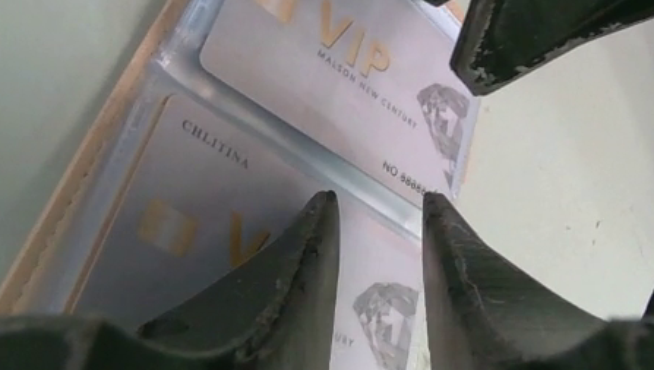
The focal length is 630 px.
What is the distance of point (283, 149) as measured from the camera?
0.151 meters

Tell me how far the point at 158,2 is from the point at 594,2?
9.8 centimetres

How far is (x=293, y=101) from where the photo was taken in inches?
6.00

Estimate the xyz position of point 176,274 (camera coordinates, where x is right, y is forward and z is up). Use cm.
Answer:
(-3.0, 13.2, -1.8)

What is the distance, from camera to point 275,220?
14.8 cm

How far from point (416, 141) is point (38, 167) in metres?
0.097

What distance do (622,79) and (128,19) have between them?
0.243 meters

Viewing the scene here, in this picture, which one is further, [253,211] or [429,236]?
[253,211]

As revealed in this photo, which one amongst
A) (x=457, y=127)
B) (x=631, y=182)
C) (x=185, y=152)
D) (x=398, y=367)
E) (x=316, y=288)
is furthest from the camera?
(x=631, y=182)

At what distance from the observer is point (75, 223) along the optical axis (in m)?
0.127

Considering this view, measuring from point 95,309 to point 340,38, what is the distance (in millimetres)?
87

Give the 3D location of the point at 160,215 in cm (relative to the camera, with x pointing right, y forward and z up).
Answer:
(-3.4, 13.3, -0.6)

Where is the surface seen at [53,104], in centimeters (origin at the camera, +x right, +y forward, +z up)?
(-5.3, 12.6, 1.6)

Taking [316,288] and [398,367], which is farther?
[398,367]

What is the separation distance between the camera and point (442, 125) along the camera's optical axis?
0.186 meters

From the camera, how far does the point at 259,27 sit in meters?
0.147

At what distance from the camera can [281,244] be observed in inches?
4.37

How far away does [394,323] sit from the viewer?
16.8 cm

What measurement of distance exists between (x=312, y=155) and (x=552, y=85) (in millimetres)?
137

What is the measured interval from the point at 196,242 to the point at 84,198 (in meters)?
0.024

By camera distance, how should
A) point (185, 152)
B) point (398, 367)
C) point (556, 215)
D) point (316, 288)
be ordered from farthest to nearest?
point (556, 215) > point (398, 367) > point (185, 152) > point (316, 288)

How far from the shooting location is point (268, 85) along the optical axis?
0.148 metres
